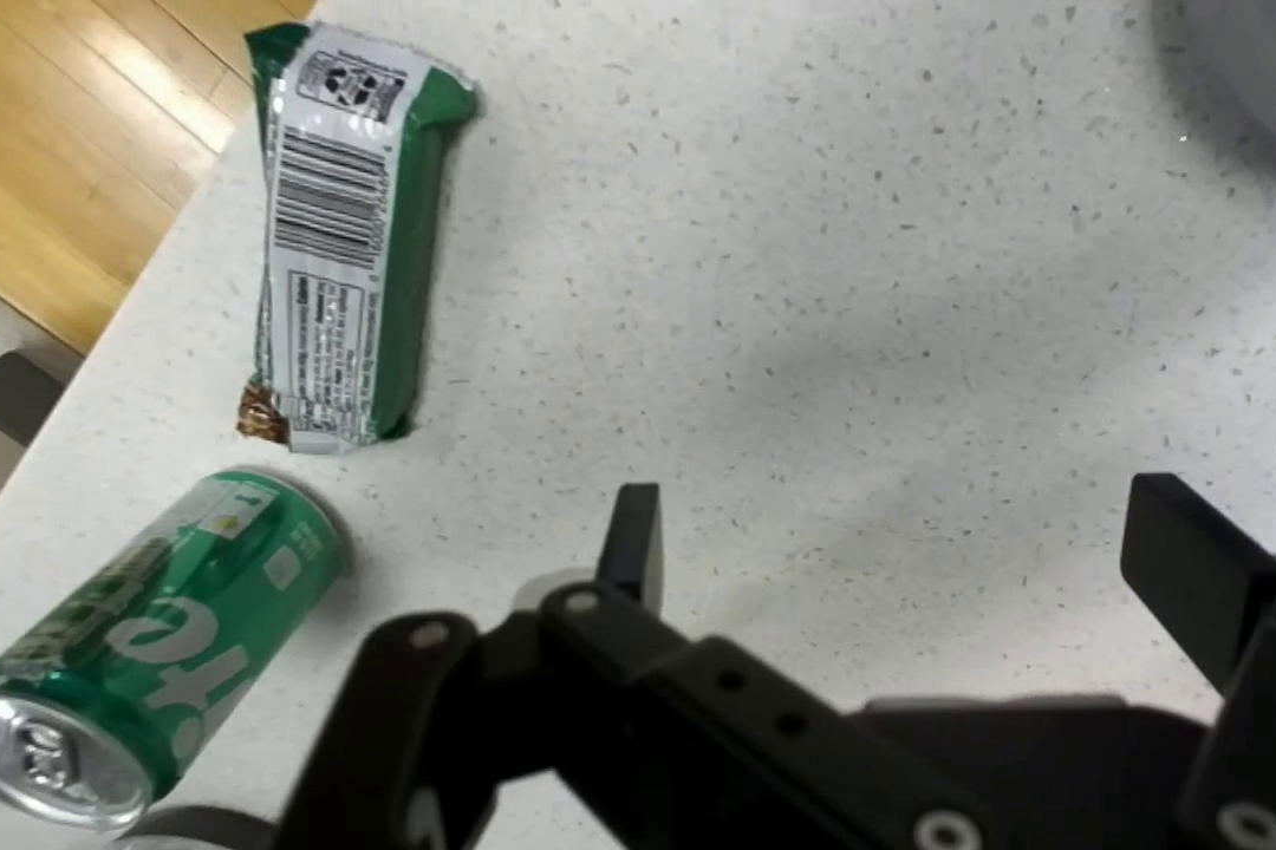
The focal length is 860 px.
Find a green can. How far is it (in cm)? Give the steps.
Location: (169, 651)
Edge pixels: (92, 576), (220, 723)
Span in pixels = √((220 − 92)² + (723 − 576)²) = 195 px
True span ≈ 5.6 cm
Depth = focal length × true span ÷ span in pixels = 860 × 5.6 ÷ 195 = 24.7 cm
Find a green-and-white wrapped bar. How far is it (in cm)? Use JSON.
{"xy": [336, 247], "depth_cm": 22.5}
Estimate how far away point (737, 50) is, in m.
0.212
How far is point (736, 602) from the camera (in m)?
0.309
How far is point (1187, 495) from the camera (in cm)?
14.7
